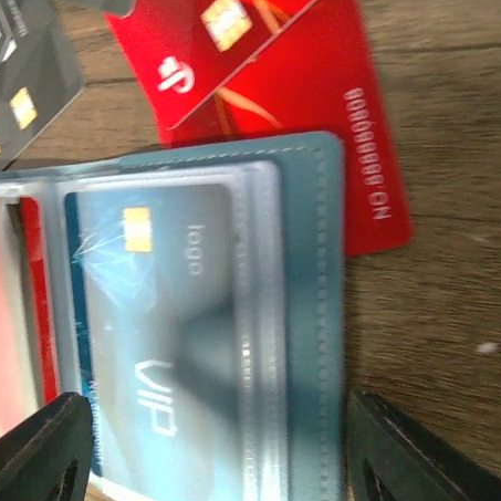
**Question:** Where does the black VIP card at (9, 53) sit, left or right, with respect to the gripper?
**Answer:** Left

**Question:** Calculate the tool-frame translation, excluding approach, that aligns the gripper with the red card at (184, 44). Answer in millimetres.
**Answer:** Left: 9 mm, up: 75 mm

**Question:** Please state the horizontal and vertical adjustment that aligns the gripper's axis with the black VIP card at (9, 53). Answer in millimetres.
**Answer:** Left: 68 mm, up: 74 mm

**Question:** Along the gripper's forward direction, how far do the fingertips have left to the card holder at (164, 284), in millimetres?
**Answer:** About 20 mm

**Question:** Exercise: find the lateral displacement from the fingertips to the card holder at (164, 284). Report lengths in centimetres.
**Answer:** Left: 1.3 cm

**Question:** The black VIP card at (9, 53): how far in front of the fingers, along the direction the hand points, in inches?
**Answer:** About 3.2 in

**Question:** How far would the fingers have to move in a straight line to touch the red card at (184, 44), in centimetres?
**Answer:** About 8.9 cm

